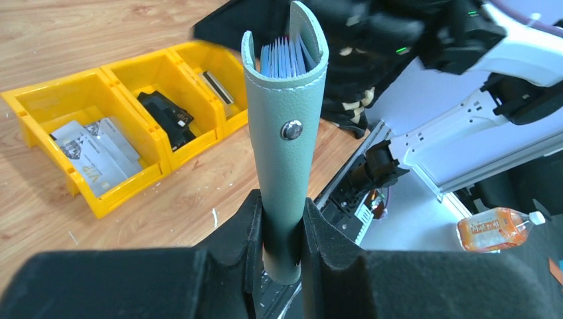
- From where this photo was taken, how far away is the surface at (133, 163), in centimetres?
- 44.6 cm
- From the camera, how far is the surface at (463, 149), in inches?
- 32.3 in
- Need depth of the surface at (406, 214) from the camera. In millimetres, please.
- 773 mm
